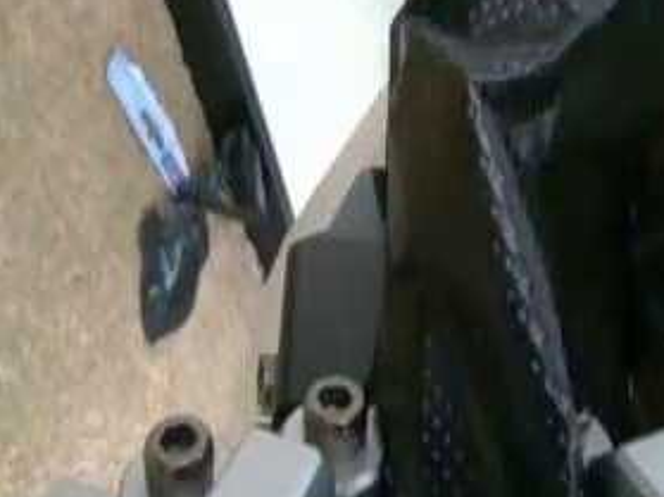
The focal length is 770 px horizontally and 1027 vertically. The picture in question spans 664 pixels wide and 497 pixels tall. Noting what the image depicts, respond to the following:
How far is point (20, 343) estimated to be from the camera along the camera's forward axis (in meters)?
0.472

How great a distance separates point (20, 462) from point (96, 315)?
0.086 metres

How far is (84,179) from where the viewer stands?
0.500 metres

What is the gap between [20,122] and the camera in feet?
1.479

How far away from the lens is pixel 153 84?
1.774 ft

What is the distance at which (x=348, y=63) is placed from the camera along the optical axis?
0.503 metres

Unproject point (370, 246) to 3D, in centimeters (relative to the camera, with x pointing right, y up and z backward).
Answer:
(0.6, 0.0, -11.6)

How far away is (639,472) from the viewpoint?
0.271 feet

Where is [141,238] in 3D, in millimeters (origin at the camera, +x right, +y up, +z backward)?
(-137, 5, -552)

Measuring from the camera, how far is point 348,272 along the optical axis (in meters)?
0.114

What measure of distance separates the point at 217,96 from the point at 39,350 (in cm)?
19.0

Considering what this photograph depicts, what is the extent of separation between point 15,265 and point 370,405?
41.1 cm

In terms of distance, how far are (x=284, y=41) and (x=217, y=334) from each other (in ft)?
0.695

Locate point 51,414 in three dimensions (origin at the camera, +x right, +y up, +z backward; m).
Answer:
(-0.183, -0.081, -0.502)

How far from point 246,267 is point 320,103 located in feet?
0.551

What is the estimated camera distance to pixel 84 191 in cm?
50.1

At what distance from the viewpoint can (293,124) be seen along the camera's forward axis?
561 millimetres
